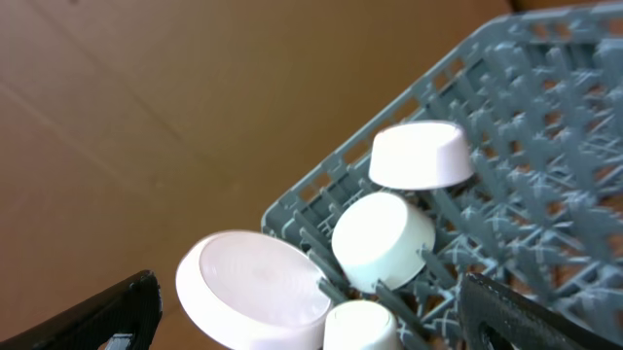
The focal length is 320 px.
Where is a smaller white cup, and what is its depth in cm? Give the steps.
Location: (360, 325)
Endpoints: (325, 325), (396, 325)
Span in pixels = 396 - 325 = 71 px
True span ≈ 5.6 cm
Depth = focal length · true span / span in pixels = 320 · 5.6 / 71 = 25.2 cm
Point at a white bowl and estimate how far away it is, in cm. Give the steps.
Location: (421, 160)
Endpoints: (371, 155), (468, 155)
Span in pixels = 468 - 371 = 97 px
True span ≈ 10.3 cm
Depth = focal length · true span / span in pixels = 320 · 10.3 / 97 = 34.0 cm
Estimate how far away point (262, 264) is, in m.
0.364
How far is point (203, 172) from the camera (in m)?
0.638
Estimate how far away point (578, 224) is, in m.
0.267
